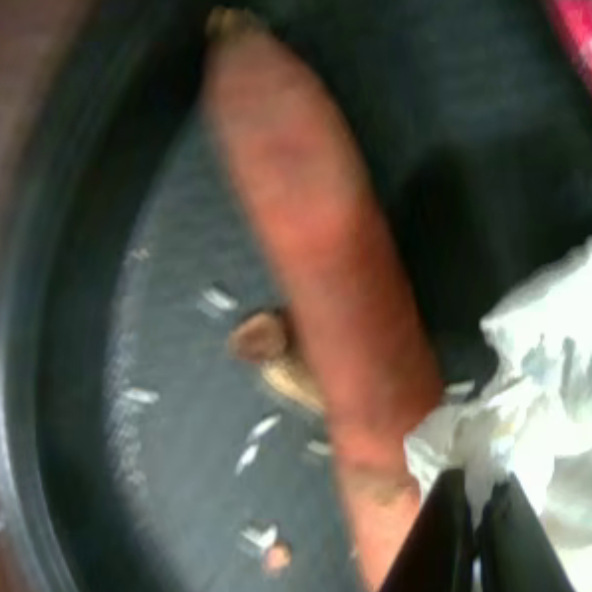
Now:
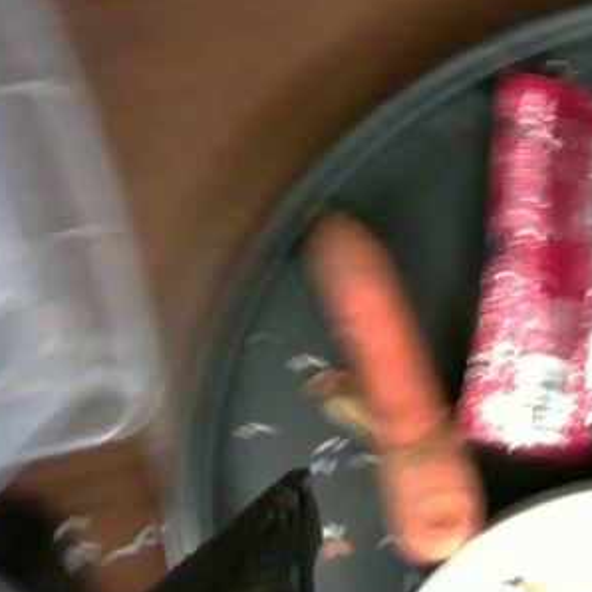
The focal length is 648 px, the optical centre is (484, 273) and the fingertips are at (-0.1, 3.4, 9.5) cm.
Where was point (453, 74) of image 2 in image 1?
out of view
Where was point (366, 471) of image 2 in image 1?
[327, 465]
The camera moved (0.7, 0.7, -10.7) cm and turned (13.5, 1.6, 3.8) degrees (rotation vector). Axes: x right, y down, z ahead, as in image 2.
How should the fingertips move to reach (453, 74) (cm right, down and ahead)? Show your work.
Match in image 1: out of view, so can't triangulate
Depth by eye ≈ 19.3 cm
Right of the camera = (x - centre x) * depth / focal length = (453 - 484) * 19.3 / 648 = -0.9 cm
Down from the camera = (y - centre y) * depth / focal length = (74 - 273) * 19.3 / 648 = -5.9 cm
From the fingertips = (right, down, depth) - fingertips = (-0.9, -5.9, 19.3) - (-0.1, 3.4, 9.5) = (-0.8, -9.3, 9.8) cm
Would closing now pinch that exact spot? no
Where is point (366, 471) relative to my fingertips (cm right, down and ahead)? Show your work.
Match in image 1: (327, 465)
Lens distortion: small
Corrected for the turn = (327, 465) rotated by (-13.5, -1.6, -3.8) degrees = (309, 662)
Parallax in y = 662 - 471 = 191 px
Pixels from centre = 662 - 273 = 389 px
Depth = (focal length * move down - pixels from centre * move ahead) / parallax = (648 * 0.7 - 389 * (-10.7)) / 191 = (453.6 - (-4162.3)) / 191 = 4615.9 / 191 = 24.2 cm
Right of the camera = (x - centre x) * depth / focal length = (366 - 484) * 24.2 / 648 = -4.4 cm
Down from the camera = (y - centre y) * depth / focal length = (471 - 273) * 24.2 / 648 = 7.4 cm
From the fingertips = (right, down, depth) - fingertips = (-4.4, 7.4, 24.2) - (-0.1, 3.4, 9.5) = (-4.3, 4.0, 14.7) cm
Would closing now pinch that exact spot? no
